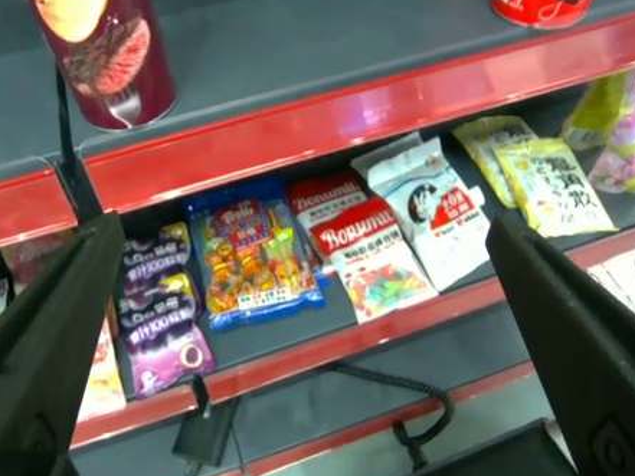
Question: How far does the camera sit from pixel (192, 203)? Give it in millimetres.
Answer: That's 732 mm.

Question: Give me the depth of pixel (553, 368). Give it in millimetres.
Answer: That's 105 mm.

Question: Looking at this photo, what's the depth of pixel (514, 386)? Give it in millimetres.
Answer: Approximately 1103 mm.

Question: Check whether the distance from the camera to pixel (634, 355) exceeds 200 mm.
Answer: no

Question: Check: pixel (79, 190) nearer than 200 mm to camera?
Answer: no

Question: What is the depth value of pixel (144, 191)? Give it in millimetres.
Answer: Roughly 297 mm.

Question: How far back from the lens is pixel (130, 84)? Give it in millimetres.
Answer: I'd say 270 mm.

